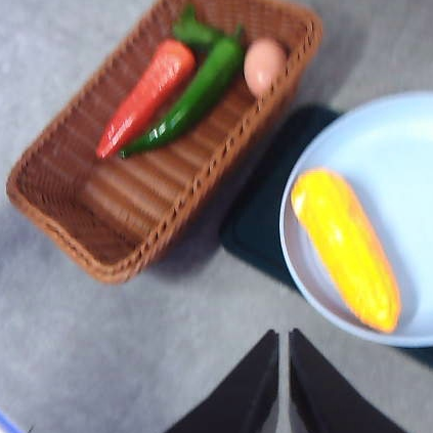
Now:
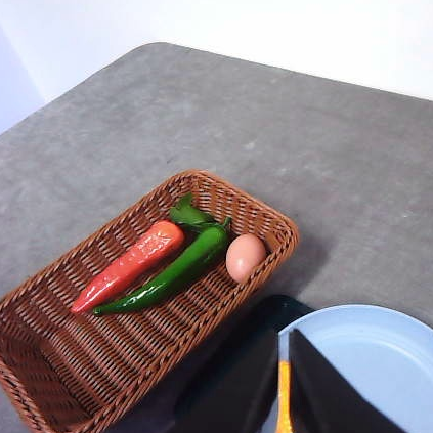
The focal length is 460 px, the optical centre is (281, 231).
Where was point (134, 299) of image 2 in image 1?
[157, 135]
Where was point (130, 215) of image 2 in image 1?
[131, 43]
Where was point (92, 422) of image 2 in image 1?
[138, 252]
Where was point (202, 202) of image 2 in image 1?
[207, 12]
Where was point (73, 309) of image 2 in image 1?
[99, 154]
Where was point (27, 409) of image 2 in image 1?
[74, 250]
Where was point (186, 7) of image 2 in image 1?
out of view
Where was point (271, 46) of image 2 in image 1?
out of view
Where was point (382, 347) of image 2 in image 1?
[429, 141]
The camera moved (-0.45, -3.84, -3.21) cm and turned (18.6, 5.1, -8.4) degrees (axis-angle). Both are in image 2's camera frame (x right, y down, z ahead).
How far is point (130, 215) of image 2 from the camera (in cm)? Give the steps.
Match in image 1: (131, 43)
Lens distortion: small
With the camera's turn undone = (131, 43) rotated by (-18.6, -5.1, 8.4) degrees = (116, 177)
Shift in y = 177 − 215 = -38 px
Pixels from centre = 177 − 231 = -54 px
Depth = (focal length × move down − pixels from centre × move ahead) / shift = (460 × (-3.84) − (-54) × (-3.21)) / (-38) = (-1766.4 − 173.34) / (-38) = -1939.74 / (-38) = 51.0 cm
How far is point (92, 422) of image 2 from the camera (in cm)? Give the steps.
Match in image 1: (138, 252)
Lens distortion: small
With the camera's turn undone = (138, 252) rotated by (-18.6, -5.1, 8.4) degrees = (67, 385)
Shift in y = 385 − 422 = -37 px
Pixels from centre = 385 − 231 = 154 px
Depth = (focal length × move down − pixels from centre × move ahead) / shift = (460 × (-3.84) − 154 × (-3.21)) / (-37) = (-1766.4 − (-494.34)) / (-37) = -1272.06 / (-37) = 34.4 cm
